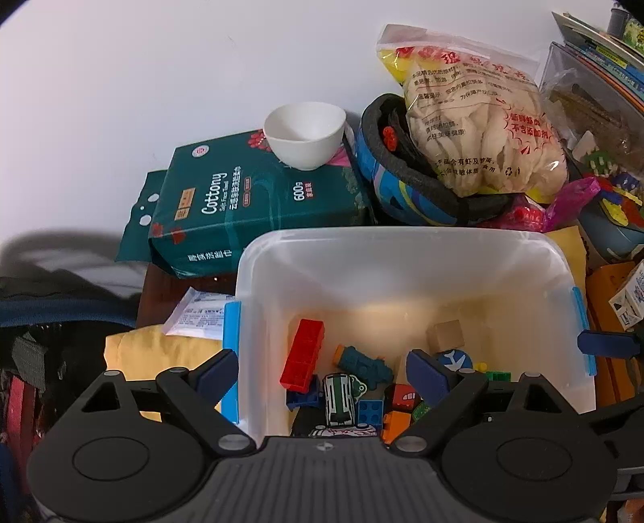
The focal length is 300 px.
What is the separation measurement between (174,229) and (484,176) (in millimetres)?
363

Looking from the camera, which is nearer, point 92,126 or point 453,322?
point 453,322

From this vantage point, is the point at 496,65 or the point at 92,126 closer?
the point at 496,65

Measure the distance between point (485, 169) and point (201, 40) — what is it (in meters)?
0.389

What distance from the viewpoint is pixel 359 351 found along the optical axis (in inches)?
12.17

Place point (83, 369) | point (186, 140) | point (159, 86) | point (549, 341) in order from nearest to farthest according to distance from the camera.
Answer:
1. point (549, 341)
2. point (159, 86)
3. point (186, 140)
4. point (83, 369)

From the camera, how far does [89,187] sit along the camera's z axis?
1.442ft

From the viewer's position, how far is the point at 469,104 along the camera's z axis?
27.6 centimetres

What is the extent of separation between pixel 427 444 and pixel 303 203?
30.2 centimetres

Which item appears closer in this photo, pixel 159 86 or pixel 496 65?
pixel 496 65

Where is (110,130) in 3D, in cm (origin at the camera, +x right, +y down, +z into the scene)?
(-34.0, -25.5, 35.4)

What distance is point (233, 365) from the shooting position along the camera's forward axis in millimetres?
124

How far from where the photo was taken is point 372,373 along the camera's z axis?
0.959ft

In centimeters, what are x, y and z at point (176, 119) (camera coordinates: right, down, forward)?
(-22.0, -25.8, 37.5)

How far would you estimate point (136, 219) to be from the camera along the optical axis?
380 mm

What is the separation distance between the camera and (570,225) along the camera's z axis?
28.8 cm

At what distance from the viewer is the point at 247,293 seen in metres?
0.193

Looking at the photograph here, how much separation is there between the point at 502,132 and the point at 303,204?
0.249 meters

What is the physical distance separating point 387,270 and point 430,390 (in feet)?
0.512

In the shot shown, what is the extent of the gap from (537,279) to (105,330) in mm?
756

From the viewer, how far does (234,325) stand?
182 mm

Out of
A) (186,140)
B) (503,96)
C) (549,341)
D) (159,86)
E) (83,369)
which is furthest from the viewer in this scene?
(83,369)

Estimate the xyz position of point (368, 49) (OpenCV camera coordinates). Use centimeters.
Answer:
(6.7, -32.5, 31.5)
